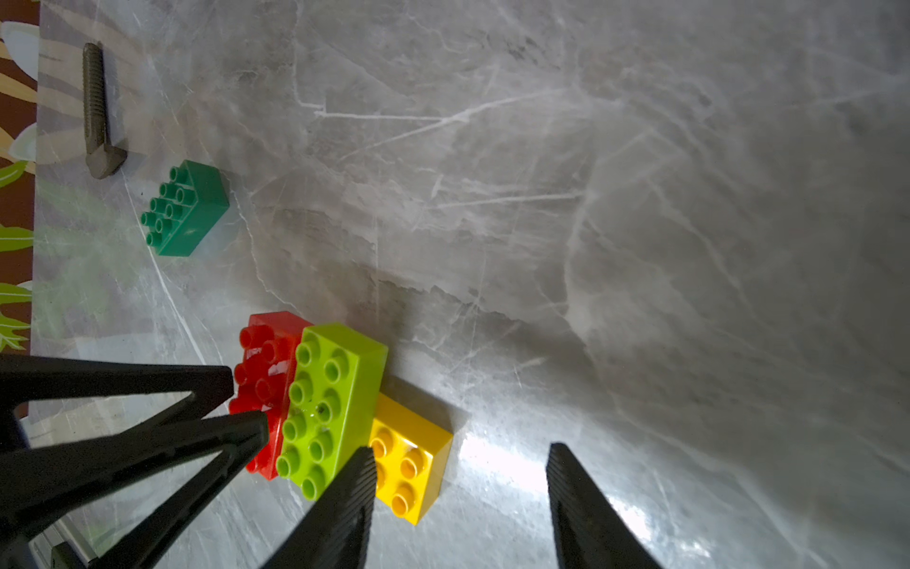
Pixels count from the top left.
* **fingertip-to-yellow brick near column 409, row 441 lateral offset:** left by 19 millimetres
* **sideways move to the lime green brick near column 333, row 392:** left by 49 millimetres
